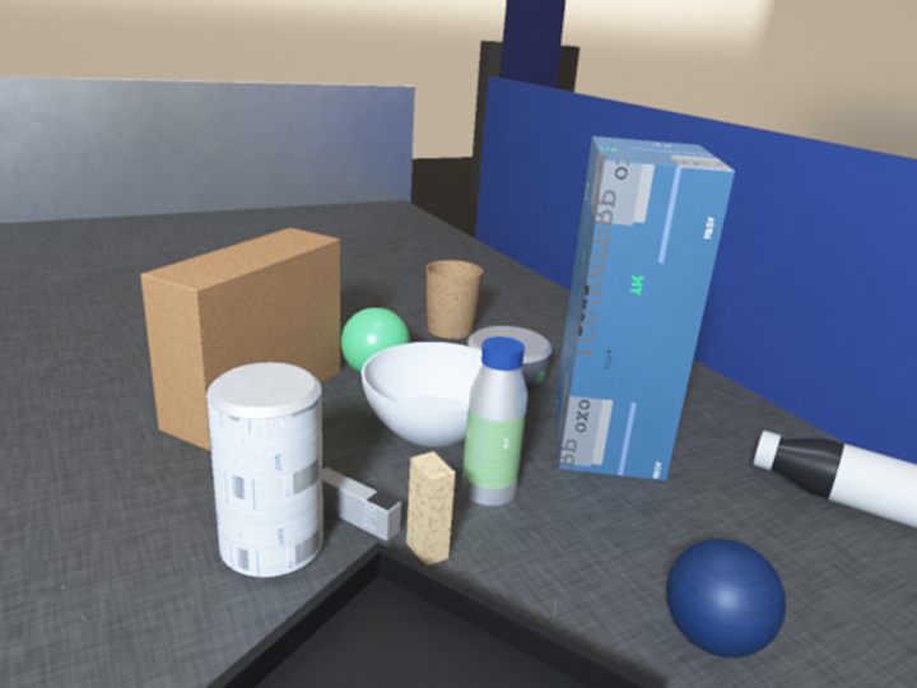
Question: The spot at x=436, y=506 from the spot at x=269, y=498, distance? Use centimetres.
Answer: 10.3

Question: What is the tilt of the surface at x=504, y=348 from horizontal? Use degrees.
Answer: 2

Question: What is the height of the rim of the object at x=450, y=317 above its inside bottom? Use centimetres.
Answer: 7.0

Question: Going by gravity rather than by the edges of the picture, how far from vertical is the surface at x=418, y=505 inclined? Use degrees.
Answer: 0

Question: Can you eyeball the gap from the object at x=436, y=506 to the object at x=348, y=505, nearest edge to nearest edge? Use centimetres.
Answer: 1.1

